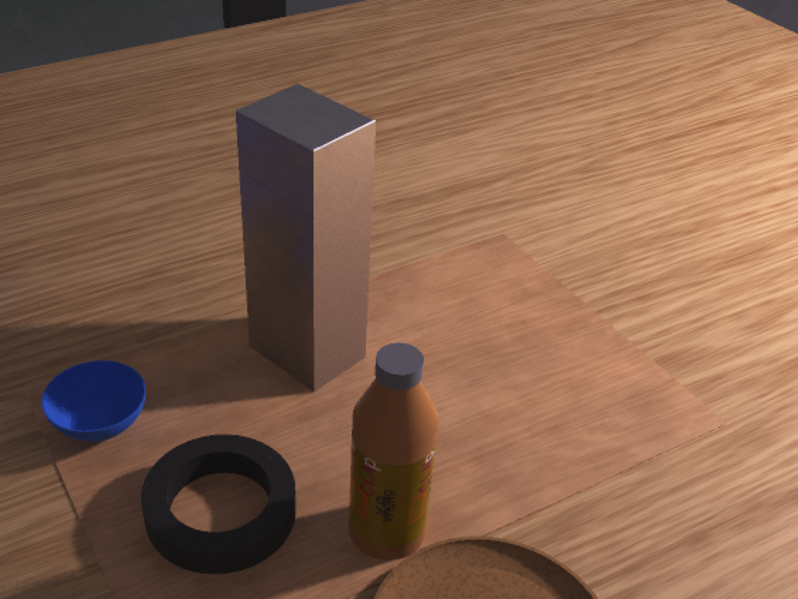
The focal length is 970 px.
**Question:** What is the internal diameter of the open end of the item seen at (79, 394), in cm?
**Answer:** 7.9 cm.

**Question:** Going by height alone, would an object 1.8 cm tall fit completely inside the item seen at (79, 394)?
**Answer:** Yep.

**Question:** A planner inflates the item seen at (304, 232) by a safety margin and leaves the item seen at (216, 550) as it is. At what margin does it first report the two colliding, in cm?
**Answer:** 8.9 cm.

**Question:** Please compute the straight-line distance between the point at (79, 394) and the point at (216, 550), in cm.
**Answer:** 21.1 cm.

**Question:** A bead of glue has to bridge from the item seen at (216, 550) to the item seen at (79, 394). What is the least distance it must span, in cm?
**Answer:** 4.3 cm.

